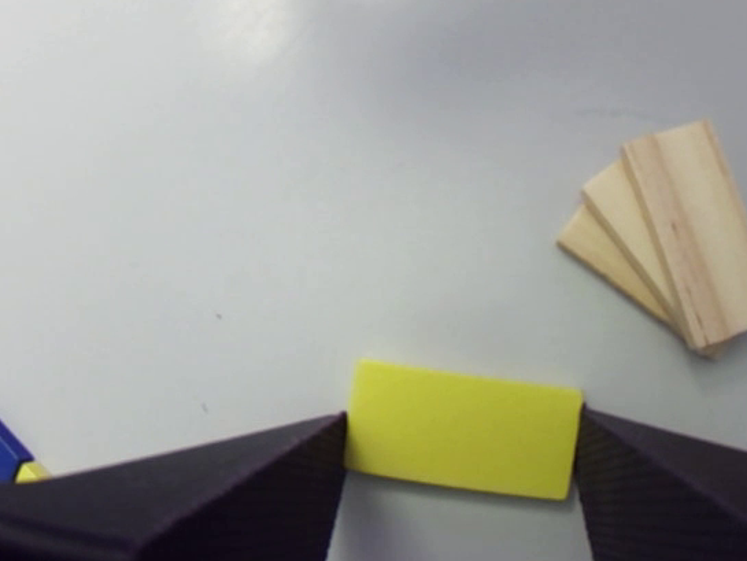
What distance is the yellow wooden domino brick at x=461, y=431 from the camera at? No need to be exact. approx. 4 inches
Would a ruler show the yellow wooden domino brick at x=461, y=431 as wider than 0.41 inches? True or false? true
